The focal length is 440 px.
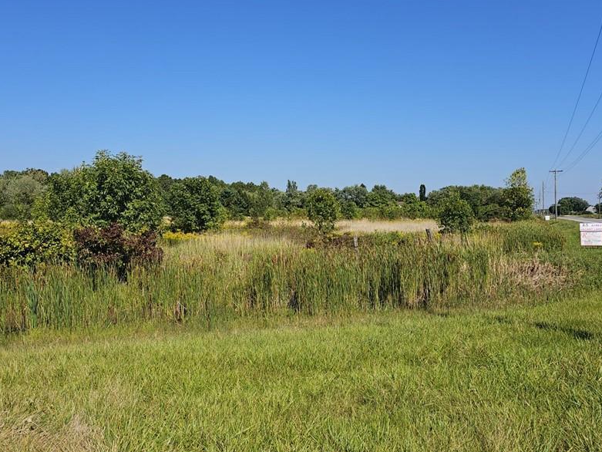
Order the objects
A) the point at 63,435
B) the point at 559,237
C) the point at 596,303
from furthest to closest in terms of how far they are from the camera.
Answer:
the point at 559,237 → the point at 596,303 → the point at 63,435

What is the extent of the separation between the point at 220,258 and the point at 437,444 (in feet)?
20.9

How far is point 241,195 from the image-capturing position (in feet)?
163

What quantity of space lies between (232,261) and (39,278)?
3.14 meters

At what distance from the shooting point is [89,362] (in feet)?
13.5

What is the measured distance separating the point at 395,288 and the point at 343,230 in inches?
763

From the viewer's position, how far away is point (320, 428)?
8.67 ft

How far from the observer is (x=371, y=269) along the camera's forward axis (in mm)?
7961

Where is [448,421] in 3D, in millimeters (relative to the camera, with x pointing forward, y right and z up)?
(2734, 927, -1229)

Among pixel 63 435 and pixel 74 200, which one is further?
pixel 74 200

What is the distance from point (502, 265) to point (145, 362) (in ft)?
23.1

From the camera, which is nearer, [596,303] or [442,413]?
[442,413]

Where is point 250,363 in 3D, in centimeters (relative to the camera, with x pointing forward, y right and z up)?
(409, -48, -130)

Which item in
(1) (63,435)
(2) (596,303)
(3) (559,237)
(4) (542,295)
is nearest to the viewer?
(1) (63,435)

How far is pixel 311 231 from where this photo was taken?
22258 millimetres

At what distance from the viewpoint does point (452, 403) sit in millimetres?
3030

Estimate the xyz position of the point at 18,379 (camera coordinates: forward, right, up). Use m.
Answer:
(3.56, -2.36, -1.28)

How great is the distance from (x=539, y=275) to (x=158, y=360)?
7480mm

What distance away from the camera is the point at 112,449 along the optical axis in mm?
2329

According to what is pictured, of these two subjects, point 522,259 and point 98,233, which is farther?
point 522,259

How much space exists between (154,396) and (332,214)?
61.1ft

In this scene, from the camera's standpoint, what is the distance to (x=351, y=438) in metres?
2.49

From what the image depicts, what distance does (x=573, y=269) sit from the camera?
9241 millimetres
